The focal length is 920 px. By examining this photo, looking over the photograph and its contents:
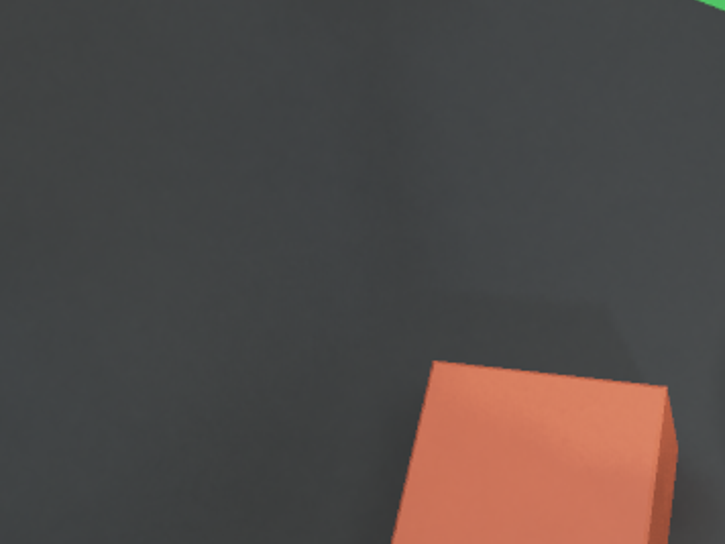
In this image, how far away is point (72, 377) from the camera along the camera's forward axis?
0.29m

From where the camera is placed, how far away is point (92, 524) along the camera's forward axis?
10.39 inches

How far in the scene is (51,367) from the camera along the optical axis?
29.5cm

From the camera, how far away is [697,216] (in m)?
0.24

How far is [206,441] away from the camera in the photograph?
0.863 ft

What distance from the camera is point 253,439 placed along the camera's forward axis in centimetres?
25.8
